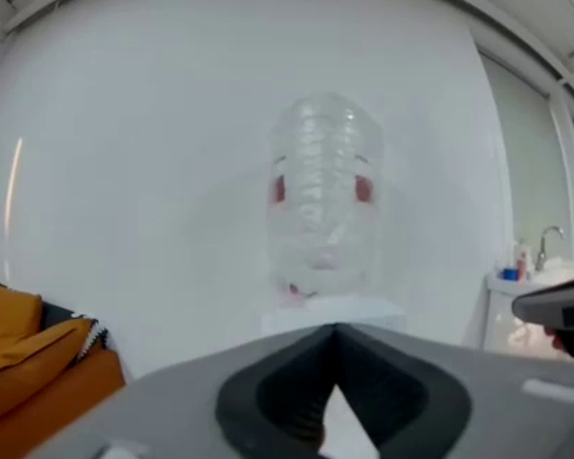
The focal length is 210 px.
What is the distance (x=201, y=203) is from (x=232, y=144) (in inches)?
9.35

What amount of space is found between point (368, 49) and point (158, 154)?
41.22 inches

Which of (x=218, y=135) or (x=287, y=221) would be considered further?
(x=218, y=135)

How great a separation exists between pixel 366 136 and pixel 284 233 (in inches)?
13.03

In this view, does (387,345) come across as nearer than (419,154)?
Yes

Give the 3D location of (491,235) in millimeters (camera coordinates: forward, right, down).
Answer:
(755, 1019, 40)

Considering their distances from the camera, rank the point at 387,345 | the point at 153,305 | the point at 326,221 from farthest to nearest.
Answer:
the point at 153,305 > the point at 326,221 > the point at 387,345

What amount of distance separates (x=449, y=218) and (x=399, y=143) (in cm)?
40.4

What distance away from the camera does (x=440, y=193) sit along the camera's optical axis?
0.751 m

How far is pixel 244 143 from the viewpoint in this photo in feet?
2.440

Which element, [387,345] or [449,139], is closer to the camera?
[387,345]

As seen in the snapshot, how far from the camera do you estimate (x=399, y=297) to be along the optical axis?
0.738 metres

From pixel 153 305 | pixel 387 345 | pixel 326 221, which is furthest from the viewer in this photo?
pixel 153 305

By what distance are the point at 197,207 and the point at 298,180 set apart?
45.0 cm

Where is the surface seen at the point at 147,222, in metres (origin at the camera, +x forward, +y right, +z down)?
(0.730, -0.517, -0.022)

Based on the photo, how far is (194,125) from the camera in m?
0.746

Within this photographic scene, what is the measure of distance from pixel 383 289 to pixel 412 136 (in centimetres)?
66.6

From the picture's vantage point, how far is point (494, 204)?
2.484 feet

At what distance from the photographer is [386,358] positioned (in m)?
0.066

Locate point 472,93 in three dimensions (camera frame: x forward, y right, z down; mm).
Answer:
(764, 1017, -784)

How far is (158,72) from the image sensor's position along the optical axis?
0.761m

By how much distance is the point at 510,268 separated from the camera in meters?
0.627

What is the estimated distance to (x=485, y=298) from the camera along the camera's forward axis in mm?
751
